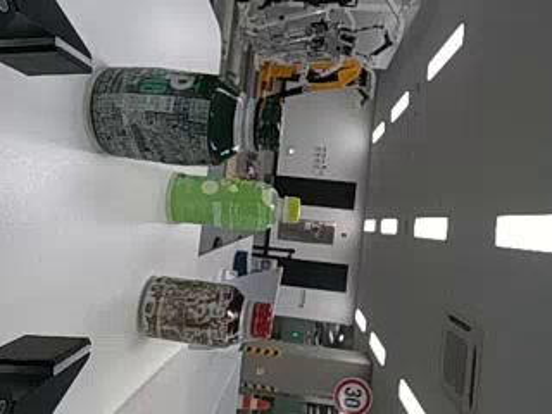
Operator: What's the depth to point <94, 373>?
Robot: About 0.30 m.
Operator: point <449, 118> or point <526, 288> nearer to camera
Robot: Point <526, 288>, I think.
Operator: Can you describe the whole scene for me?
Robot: The picture is turned on its side and shows three containers in a row on a white surface, with dark gripper fingers at the edge: a large dark green one, a light green one with a yellow-green cap, and a brown patterned one with a red cap. Behind them is a big indoor space with a grey ceiling, bright rectangular lights and pale walls with dark panels. Orange machinery and a round sign with a red border can also be seen in the background.
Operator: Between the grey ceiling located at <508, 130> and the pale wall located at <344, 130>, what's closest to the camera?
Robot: That's the grey ceiling.
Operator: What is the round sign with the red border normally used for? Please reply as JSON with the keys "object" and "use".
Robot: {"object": "round sign with a red border", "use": "showing a speed limit"}
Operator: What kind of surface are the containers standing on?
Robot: A plain white tabletop.
